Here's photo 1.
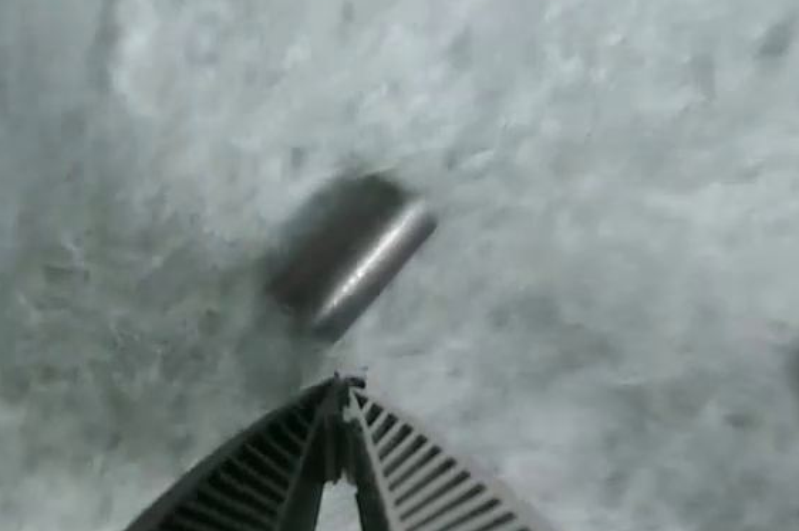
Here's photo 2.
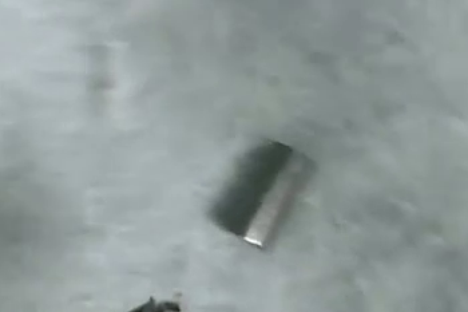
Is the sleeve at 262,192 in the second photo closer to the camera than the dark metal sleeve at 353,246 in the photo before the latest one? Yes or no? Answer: No.
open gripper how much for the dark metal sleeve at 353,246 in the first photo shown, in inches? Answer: 1.4
